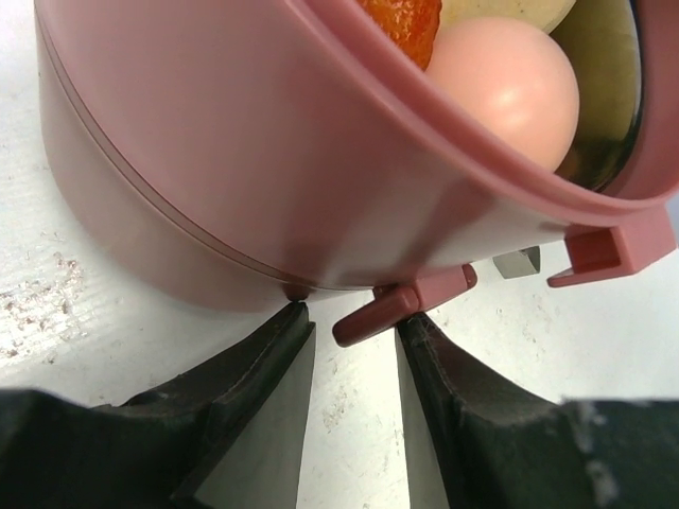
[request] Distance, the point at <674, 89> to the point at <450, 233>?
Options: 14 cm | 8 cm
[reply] 8 cm
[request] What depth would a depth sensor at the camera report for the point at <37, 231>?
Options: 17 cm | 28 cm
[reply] 17 cm
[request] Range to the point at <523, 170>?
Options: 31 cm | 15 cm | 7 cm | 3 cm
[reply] 7 cm
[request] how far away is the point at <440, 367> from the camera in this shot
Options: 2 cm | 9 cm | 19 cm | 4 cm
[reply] 9 cm
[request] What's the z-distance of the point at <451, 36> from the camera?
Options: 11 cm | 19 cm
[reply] 11 cm
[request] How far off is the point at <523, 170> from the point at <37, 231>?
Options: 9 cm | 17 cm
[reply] 17 cm
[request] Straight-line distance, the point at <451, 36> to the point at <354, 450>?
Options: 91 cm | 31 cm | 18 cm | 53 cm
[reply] 18 cm
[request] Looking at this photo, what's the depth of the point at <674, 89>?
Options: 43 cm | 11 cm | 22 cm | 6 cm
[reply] 11 cm
